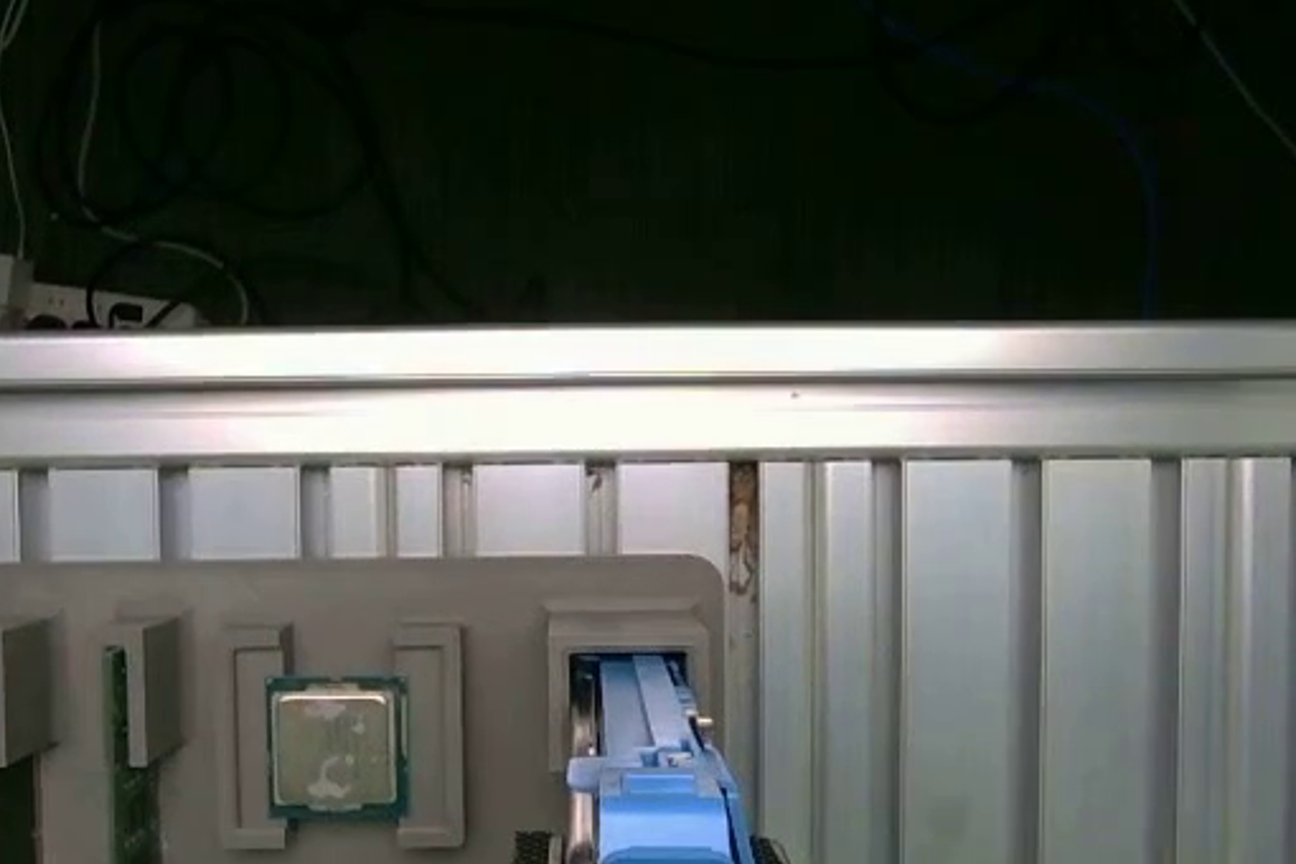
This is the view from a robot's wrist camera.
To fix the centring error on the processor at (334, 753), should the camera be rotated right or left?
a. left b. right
a
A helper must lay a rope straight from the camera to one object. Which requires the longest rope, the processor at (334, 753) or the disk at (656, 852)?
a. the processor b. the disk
a
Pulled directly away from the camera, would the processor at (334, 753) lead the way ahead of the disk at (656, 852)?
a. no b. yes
b
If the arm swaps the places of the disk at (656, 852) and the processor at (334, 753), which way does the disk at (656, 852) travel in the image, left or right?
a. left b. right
a
